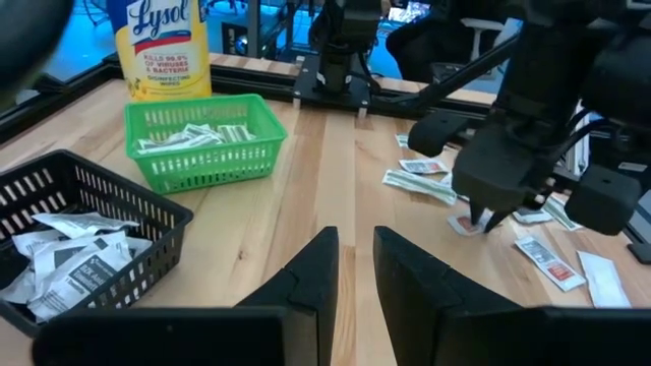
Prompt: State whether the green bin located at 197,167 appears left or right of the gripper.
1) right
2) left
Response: 2) left

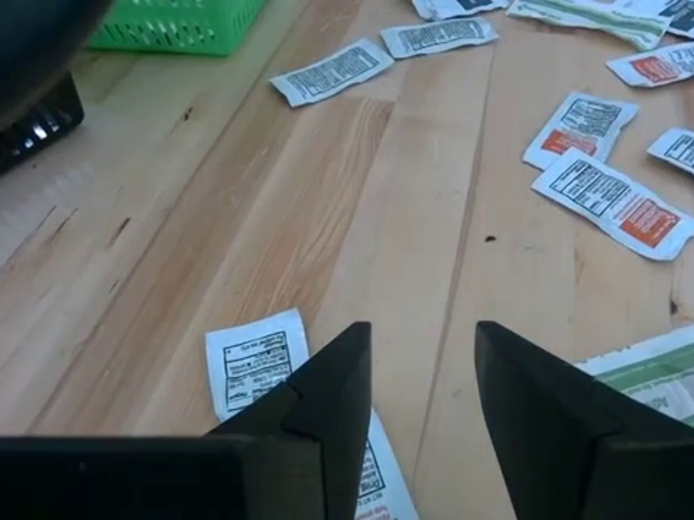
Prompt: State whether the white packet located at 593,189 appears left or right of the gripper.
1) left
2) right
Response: 2) right

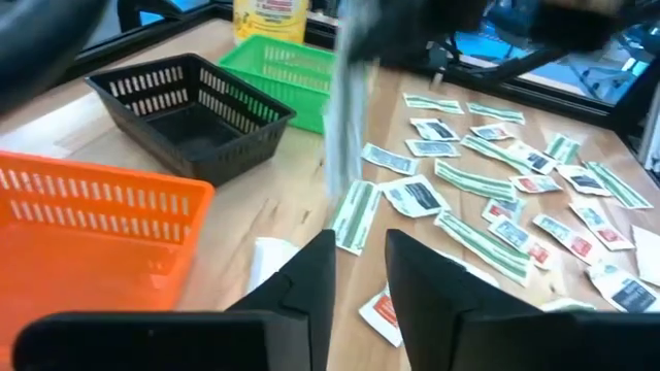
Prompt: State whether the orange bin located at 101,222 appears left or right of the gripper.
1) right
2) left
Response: 2) left

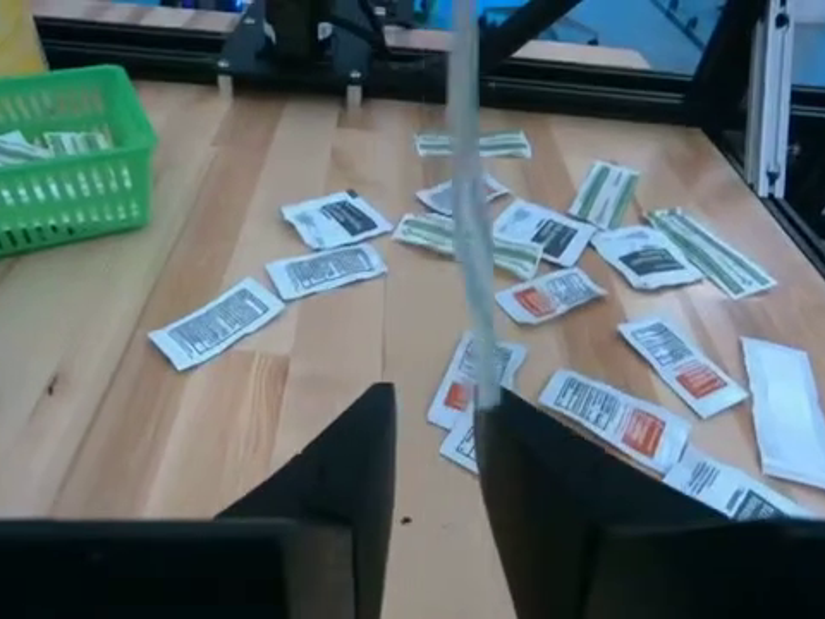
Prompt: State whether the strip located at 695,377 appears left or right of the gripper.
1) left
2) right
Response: 2) right

